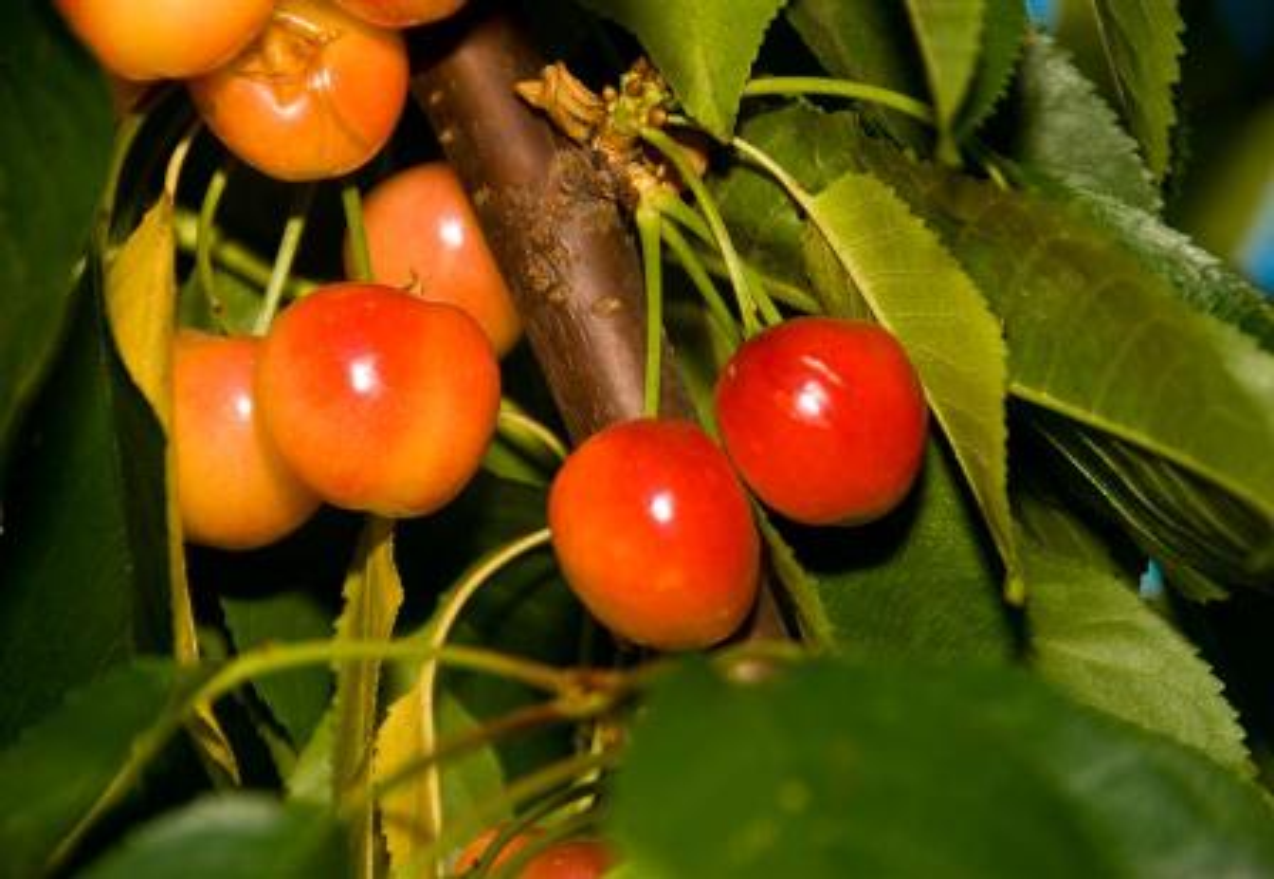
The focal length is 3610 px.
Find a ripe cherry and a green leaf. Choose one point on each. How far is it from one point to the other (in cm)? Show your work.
Ripe cherry: at (379, 396), depth ≈ 34.2 cm
Green leaf: at (931, 331), depth ≈ 35.0 cm
Gap in the image plane ≈ 5.3 cm
Depth gap = 35.0 - 34.2 = 0.8 cm
Straight-line distance = √(gap in the image plane² + depth gap²) = √(5.3² + 0.8²) = 5.4 cm
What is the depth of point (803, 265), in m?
0.371
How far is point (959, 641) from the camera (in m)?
0.364
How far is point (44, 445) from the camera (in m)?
0.355
